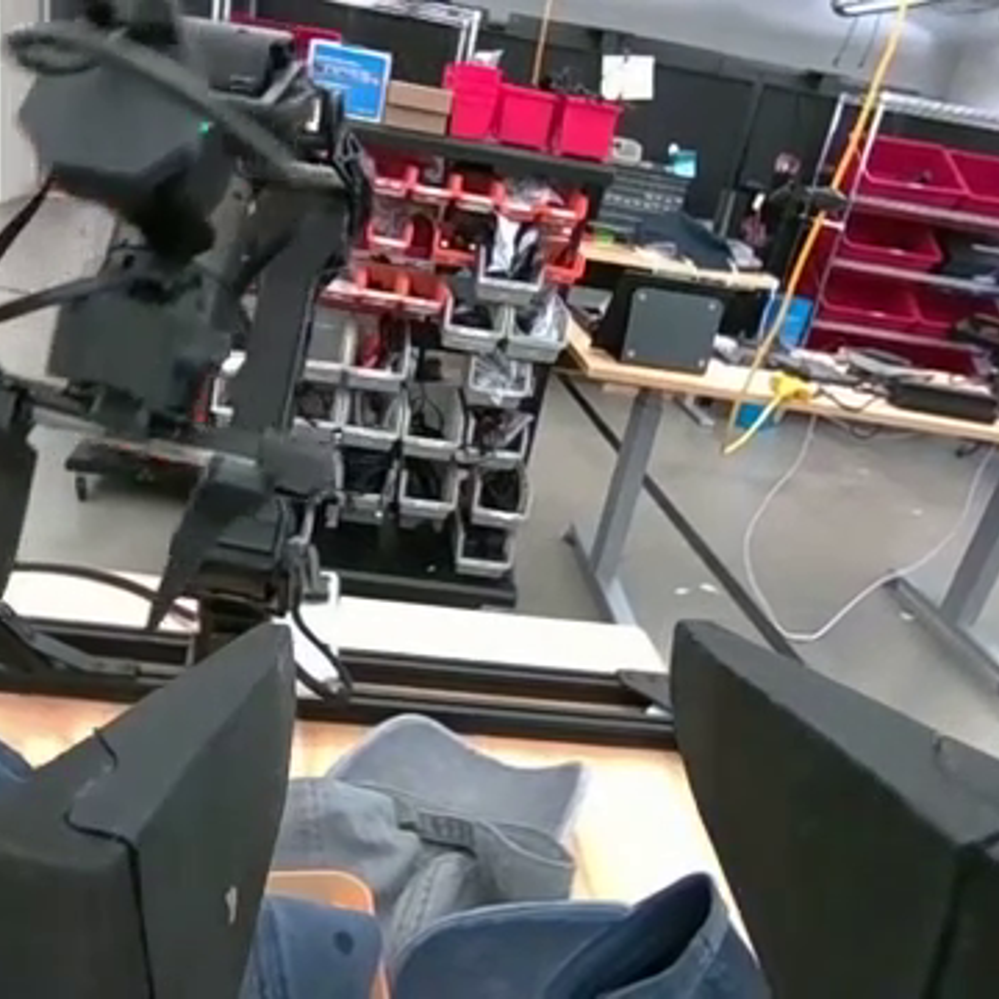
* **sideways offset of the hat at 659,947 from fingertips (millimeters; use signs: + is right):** 123
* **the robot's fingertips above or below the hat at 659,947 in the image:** above
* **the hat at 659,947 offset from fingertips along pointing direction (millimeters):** 242
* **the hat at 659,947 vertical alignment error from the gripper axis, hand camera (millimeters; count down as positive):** 307
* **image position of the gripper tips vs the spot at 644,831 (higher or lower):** higher
